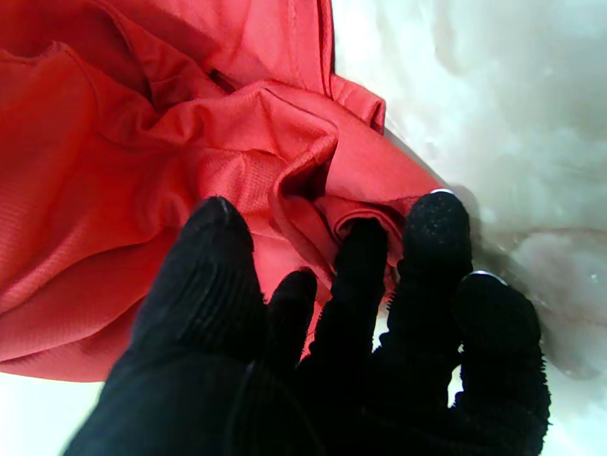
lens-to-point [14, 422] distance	0.388 m
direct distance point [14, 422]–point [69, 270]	0.420 m
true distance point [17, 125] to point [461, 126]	0.142 m
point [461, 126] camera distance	0.100 m
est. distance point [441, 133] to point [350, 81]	0.042 m
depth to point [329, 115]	0.132 m
